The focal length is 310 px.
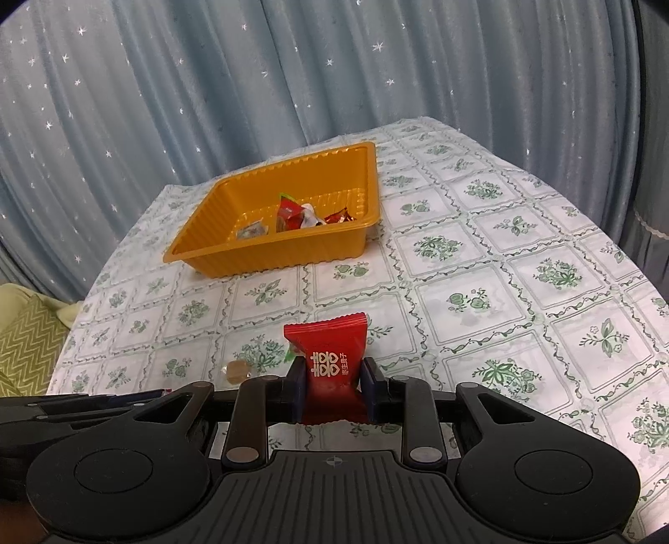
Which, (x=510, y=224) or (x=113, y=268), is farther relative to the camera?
(x=113, y=268)

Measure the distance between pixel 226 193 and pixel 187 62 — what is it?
0.493 metres

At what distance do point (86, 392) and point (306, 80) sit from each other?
79.7 centimetres

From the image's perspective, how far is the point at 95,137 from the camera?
65.0 cm

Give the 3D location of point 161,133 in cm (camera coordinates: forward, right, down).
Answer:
(69.9, -48.0, -43.6)

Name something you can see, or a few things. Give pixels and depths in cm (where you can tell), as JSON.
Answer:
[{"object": "yellow-green cushion", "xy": [24, 334]}, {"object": "red snack packet", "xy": [330, 356], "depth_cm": 14.1}]

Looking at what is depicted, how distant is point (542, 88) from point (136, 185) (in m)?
1.331

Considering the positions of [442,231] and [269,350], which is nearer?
[269,350]

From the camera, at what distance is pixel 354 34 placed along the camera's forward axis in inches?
23.22

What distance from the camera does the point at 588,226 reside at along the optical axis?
274mm

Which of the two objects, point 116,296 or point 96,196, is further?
point 96,196

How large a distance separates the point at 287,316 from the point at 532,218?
1.015ft

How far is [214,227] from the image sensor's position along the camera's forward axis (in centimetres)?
44.6

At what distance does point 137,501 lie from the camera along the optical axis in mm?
37

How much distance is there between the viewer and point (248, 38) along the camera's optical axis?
1.775ft

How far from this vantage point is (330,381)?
130mm

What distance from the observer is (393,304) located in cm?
28.8

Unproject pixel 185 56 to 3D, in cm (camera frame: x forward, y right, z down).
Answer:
(58.0, -38.9, -61.2)
